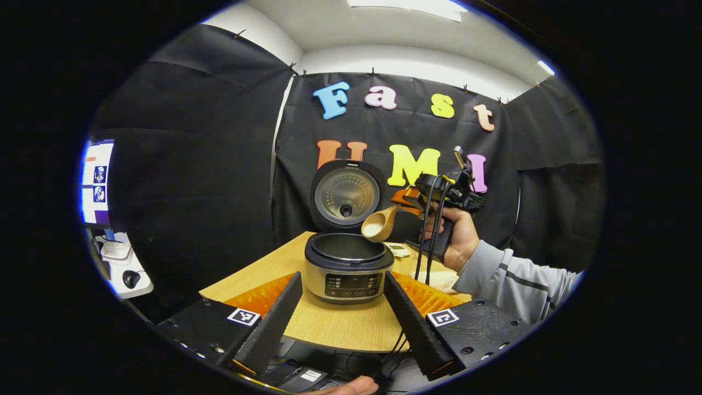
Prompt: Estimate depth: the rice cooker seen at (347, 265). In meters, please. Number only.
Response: 0.344

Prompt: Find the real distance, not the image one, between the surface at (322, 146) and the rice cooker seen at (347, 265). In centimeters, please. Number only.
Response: 95.5

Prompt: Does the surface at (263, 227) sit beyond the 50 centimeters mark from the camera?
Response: yes

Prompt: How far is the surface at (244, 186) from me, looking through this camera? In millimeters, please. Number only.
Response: 906

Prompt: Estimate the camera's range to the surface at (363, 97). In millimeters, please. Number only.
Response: 1066

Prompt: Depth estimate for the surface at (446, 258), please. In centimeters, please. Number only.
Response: 23.7

